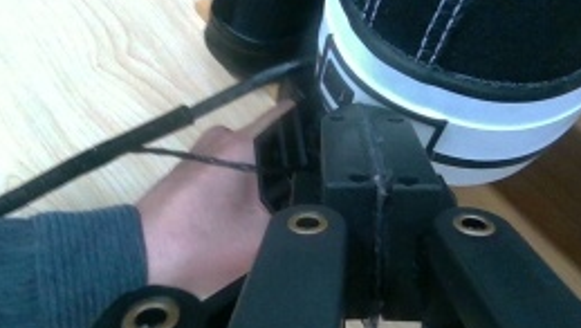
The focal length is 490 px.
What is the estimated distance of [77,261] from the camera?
0.23 m

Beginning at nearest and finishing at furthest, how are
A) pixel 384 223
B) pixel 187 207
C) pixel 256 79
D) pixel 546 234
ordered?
pixel 384 223
pixel 256 79
pixel 187 207
pixel 546 234

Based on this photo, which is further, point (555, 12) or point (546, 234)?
point (546, 234)

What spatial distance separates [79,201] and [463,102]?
0.28m

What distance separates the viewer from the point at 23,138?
35.6 centimetres

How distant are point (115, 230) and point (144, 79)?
0.18 meters

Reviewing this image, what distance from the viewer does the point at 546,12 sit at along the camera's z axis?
0.11 m

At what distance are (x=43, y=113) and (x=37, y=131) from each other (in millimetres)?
16

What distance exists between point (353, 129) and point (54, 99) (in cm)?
33.2

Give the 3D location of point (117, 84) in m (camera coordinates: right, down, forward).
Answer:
(-0.134, -0.063, 0.382)

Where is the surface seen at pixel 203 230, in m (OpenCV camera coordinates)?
(-0.043, 0.032, 0.248)

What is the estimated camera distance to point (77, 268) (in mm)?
231

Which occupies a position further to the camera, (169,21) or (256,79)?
(169,21)

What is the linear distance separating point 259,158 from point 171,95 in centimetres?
16.9

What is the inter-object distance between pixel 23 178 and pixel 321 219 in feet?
1.06

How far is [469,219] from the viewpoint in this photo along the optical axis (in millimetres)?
73

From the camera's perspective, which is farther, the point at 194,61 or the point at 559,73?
the point at 194,61

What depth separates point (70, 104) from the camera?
1.222 feet

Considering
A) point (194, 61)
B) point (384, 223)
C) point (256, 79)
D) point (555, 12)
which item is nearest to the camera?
point (384, 223)

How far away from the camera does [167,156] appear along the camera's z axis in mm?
350

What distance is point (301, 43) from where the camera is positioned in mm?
350

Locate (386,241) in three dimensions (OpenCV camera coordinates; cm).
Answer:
(1.6, 1.3, 8.1)

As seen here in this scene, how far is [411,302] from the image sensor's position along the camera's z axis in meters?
0.08
